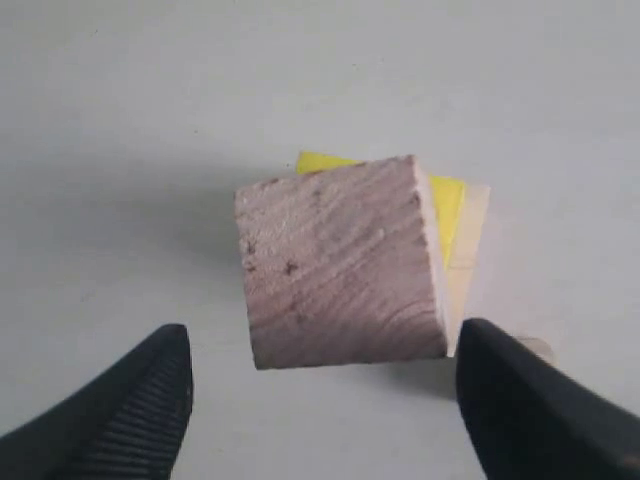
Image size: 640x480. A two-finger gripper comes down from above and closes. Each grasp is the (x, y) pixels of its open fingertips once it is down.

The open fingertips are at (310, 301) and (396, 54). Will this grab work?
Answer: No

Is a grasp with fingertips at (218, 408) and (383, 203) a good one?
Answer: No

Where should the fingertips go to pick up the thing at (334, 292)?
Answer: [[359, 133], [369, 396]]

